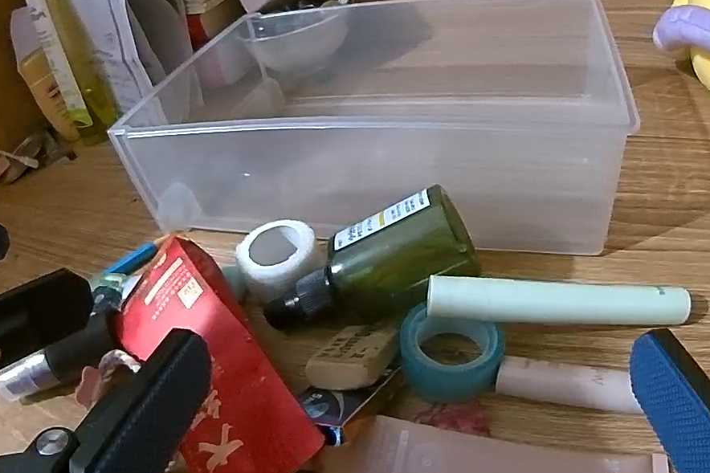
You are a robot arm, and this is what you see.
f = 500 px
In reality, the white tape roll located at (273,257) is 1.5 inches wide.
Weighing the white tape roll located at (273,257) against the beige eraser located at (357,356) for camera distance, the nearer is the beige eraser.
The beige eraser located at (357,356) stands 1.0 inches high.
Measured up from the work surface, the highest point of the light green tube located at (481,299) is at 1.3 inches.
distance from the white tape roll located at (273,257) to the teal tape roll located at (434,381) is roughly 4.1 inches
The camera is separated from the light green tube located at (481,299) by 7.0 inches.
